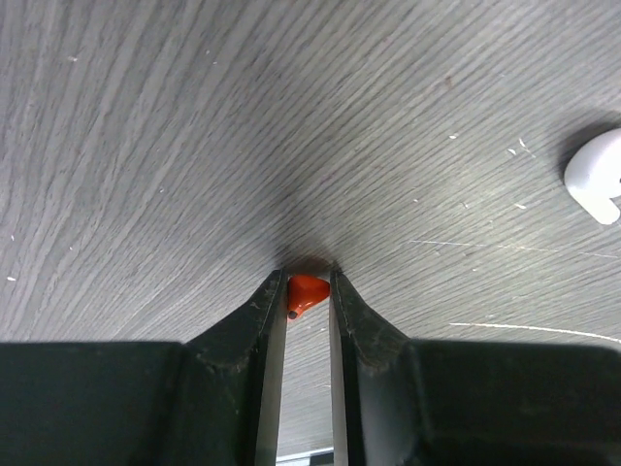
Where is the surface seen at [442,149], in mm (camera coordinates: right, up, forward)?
(35, 23, 101)

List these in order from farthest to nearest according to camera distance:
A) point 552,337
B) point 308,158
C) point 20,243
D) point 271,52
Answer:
point 552,337 → point 20,243 → point 308,158 → point 271,52

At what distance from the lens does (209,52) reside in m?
0.086

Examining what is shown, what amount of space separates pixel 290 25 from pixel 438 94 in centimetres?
3.7

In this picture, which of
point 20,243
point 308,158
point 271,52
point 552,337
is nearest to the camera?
point 271,52

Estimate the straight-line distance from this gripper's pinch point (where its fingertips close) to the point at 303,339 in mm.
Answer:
56

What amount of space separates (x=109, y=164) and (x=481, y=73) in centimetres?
10.5

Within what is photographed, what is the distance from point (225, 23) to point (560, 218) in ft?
0.360

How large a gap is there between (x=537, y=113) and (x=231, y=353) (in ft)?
0.291

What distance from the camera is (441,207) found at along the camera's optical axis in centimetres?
11.7

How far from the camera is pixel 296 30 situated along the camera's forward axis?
0.081m

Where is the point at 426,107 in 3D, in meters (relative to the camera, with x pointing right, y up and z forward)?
(0.028, 0.031, 0.092)

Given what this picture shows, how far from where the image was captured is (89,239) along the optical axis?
0.143 meters

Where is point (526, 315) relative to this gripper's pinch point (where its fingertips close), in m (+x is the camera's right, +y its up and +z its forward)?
(0.093, -0.017, 0.010)

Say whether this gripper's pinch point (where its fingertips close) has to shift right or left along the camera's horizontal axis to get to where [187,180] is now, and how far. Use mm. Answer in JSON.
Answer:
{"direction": "left", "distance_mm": 36}

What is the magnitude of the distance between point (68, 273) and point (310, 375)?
0.140 metres

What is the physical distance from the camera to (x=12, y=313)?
197 millimetres

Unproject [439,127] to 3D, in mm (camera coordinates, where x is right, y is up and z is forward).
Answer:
(33, 27, 96)

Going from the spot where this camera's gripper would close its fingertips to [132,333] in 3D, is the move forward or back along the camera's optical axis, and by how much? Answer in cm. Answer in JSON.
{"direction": "forward", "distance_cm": 5.5}

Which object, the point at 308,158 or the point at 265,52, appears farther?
the point at 308,158

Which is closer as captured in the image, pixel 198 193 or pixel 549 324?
pixel 198 193

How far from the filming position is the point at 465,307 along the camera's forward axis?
15.8cm

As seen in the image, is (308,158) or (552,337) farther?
(552,337)

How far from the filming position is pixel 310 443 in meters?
0.355

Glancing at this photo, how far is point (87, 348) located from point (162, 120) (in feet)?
0.266

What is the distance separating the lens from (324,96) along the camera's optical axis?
92 mm

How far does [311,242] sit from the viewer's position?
13.4 cm
